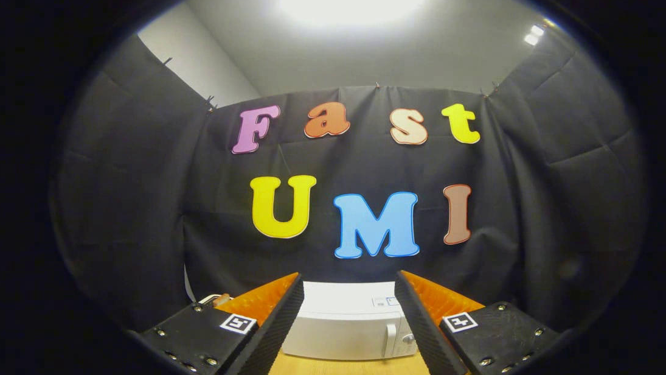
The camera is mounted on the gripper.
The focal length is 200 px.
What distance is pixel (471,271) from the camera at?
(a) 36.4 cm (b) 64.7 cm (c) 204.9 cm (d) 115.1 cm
b
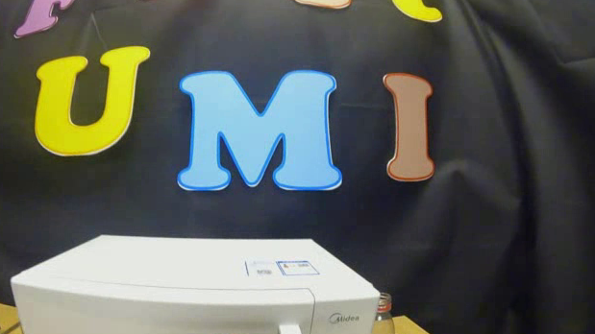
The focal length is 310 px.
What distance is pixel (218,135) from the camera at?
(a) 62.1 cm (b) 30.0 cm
a
